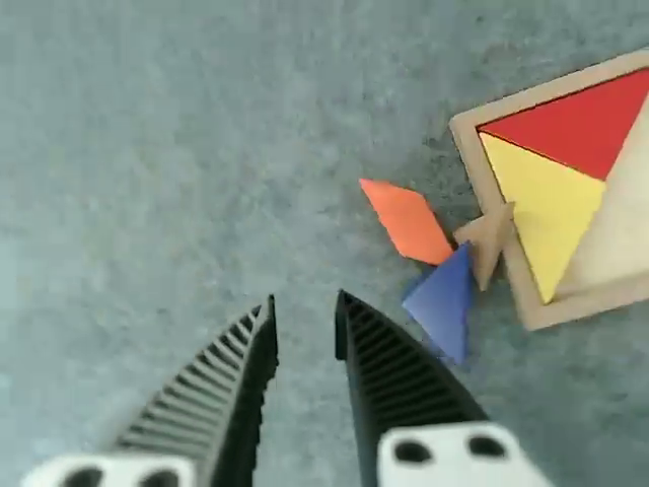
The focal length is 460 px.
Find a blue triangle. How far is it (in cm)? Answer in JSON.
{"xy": [443, 299], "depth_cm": 23.1}
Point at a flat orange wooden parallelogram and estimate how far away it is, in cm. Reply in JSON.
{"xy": [407, 219], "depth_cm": 24.3}
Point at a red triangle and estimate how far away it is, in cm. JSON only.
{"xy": [582, 122], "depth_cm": 23.9}
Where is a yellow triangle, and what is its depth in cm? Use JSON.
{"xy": [548, 207], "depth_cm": 23.5}
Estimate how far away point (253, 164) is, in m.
0.274
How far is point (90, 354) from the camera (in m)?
0.268
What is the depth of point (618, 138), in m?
0.235
